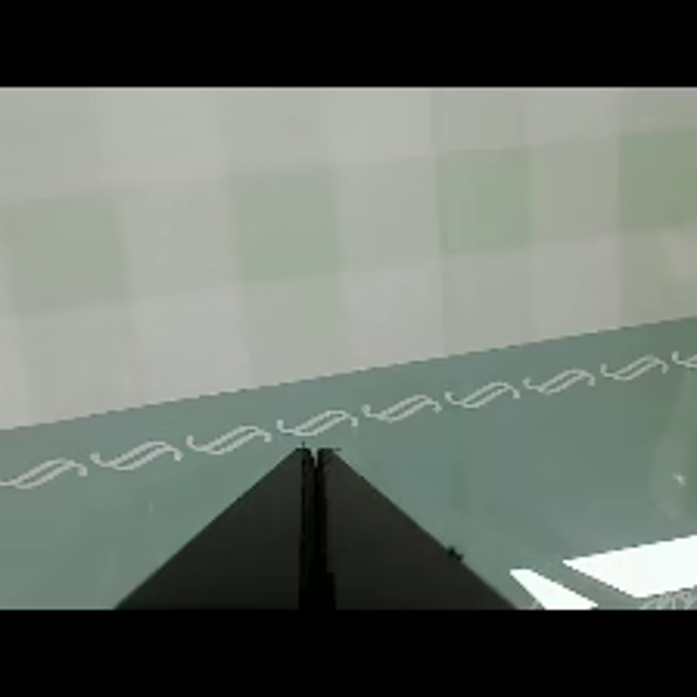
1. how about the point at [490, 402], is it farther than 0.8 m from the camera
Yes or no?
No
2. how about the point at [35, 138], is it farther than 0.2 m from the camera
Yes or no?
Yes
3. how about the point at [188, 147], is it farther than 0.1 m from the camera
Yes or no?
Yes
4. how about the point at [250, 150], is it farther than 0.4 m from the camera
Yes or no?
No
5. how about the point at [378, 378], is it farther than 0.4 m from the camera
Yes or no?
No
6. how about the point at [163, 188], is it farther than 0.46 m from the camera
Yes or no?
No
